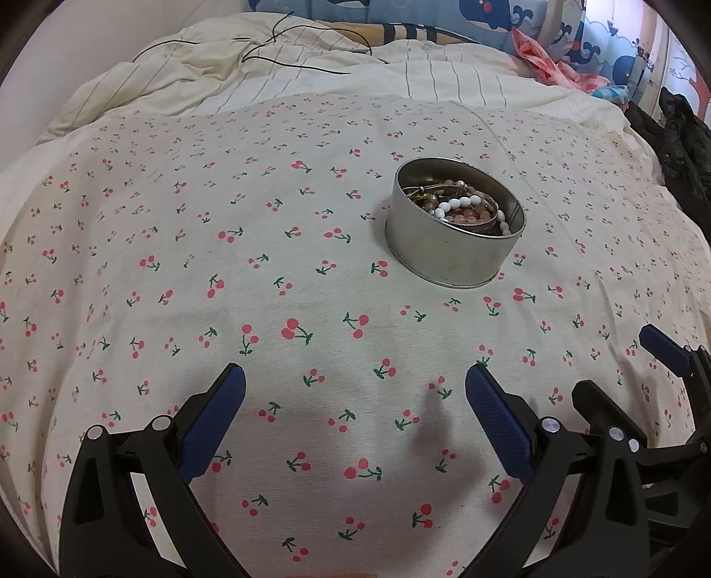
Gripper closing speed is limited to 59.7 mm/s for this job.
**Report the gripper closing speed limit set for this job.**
The gripper closing speed limit is 59.7 mm/s.

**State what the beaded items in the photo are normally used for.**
Wearing as jewellery

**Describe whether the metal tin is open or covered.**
The tin is open, with no lid on it.

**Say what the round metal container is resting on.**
A cherry-print cloth

**Give the 3D distance separating the point at 482,103 and the cherry-print cloth at 266,267.**
I get 21 inches.

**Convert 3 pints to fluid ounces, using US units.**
Three US pints equal 48 US fluid ounces.

